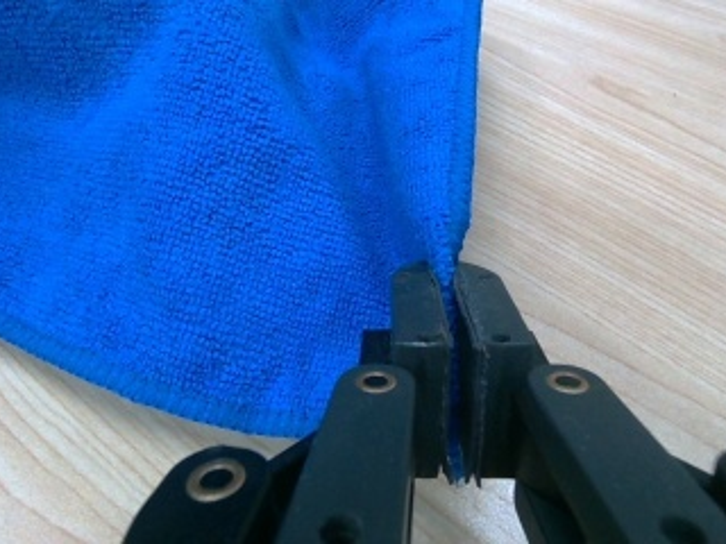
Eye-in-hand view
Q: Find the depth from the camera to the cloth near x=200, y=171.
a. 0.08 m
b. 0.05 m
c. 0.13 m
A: c. 0.13 m
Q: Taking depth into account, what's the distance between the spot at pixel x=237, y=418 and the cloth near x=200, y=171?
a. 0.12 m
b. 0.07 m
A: b. 0.07 m
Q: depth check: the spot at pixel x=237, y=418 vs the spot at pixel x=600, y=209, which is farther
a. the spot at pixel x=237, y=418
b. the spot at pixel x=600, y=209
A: b. the spot at pixel x=600, y=209
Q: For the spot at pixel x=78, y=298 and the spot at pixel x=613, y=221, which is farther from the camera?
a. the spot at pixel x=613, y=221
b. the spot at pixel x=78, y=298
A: a. the spot at pixel x=613, y=221
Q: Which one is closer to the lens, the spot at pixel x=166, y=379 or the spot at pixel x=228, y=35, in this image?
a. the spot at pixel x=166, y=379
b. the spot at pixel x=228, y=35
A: a. the spot at pixel x=166, y=379
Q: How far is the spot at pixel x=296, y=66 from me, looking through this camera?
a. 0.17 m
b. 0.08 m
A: a. 0.17 m
